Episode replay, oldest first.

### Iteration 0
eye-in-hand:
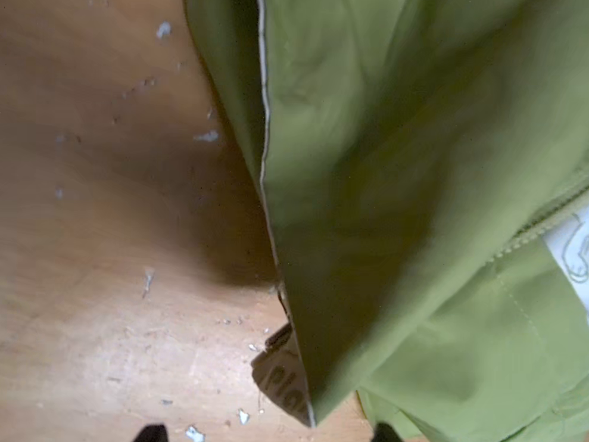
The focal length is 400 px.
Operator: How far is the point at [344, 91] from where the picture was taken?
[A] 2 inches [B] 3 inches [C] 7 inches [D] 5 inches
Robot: C
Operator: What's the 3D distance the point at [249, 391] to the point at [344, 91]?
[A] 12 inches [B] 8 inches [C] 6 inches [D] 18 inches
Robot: C

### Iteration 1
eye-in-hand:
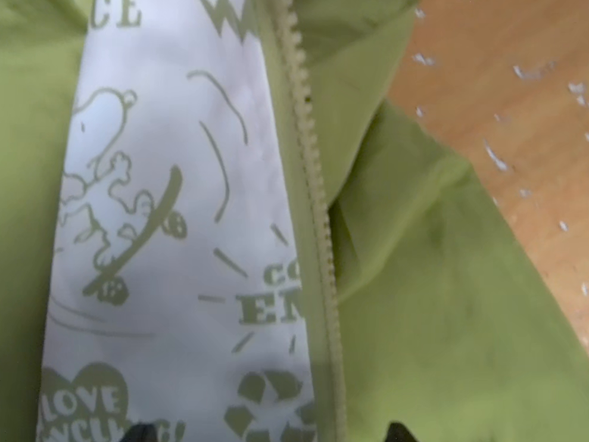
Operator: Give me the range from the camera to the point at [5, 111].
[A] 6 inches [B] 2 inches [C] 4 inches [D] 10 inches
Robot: A
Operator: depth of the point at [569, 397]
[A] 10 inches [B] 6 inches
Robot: B
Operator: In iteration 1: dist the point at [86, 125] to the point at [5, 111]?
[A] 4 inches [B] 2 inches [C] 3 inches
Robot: C
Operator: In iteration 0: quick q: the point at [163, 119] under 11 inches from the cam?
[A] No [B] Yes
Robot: B

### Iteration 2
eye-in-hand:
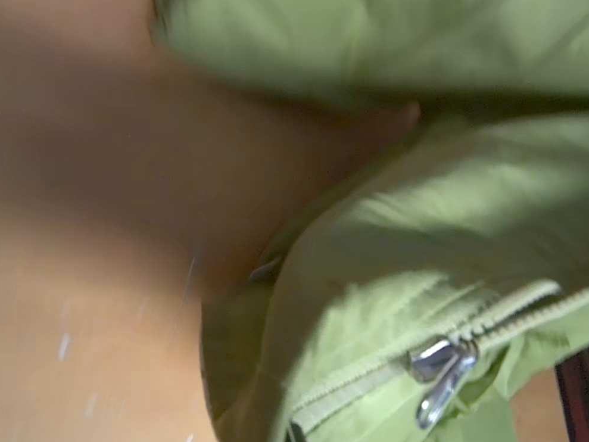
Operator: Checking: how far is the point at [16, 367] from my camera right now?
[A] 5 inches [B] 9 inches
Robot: B
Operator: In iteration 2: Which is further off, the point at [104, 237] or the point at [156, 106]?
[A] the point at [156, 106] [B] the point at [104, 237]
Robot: A
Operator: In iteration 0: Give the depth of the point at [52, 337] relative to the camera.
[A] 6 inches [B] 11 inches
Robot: A
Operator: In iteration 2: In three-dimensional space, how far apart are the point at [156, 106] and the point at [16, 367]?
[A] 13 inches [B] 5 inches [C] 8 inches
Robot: C
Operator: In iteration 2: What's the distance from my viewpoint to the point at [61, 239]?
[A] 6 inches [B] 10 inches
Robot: B
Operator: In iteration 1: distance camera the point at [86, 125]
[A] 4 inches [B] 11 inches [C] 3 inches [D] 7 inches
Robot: A
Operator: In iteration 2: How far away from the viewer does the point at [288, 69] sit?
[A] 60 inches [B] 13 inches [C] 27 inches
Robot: B
